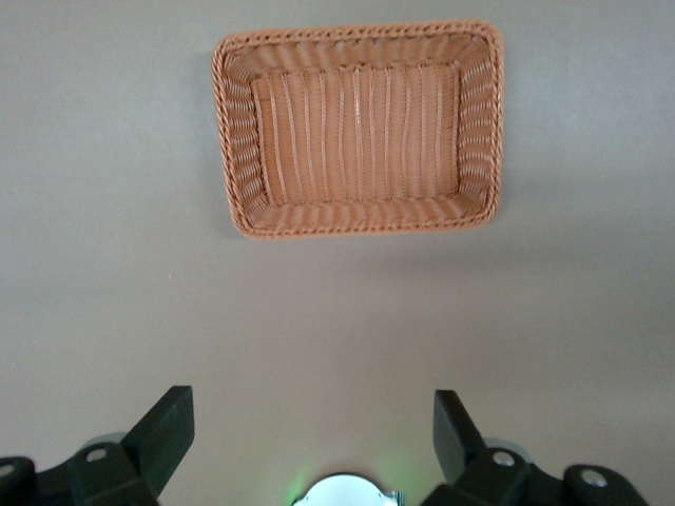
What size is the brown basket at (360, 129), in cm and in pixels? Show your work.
Physical span ≈ 34.1 cm
Edge pixels: (220, 136), (501, 122)
Apparent span = √((501 - 220)² + (136 - 122)²) = 281 px
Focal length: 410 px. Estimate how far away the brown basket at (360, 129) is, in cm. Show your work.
Depth = focal length × physical span / apparent span = 410 × 34.1 / 281 = 49.8 cm
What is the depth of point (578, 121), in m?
0.553
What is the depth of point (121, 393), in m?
0.652
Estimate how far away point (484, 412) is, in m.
0.664
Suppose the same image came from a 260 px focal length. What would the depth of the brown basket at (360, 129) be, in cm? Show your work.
Depth = focal length × physical span / apparent span = 260 × 34.1 / 281 = 31.6 cm
